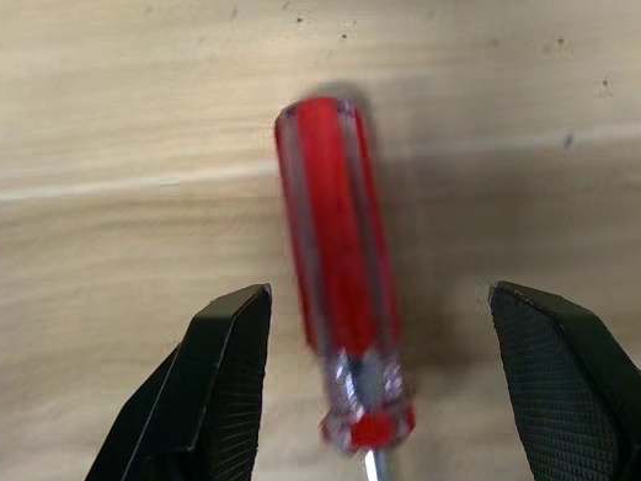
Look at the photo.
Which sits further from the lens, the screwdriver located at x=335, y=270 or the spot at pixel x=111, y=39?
the spot at pixel x=111, y=39

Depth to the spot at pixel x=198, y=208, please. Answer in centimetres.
about 13.2 centimetres

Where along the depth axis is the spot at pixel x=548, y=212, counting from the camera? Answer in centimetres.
about 12.3 centimetres

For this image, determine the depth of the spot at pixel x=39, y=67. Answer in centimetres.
about 14.2 centimetres

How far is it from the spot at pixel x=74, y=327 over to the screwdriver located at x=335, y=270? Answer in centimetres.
about 7.3 centimetres

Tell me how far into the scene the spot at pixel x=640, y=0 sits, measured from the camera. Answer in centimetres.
about 13.2 centimetres

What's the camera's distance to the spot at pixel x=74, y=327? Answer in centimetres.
about 13.0 centimetres

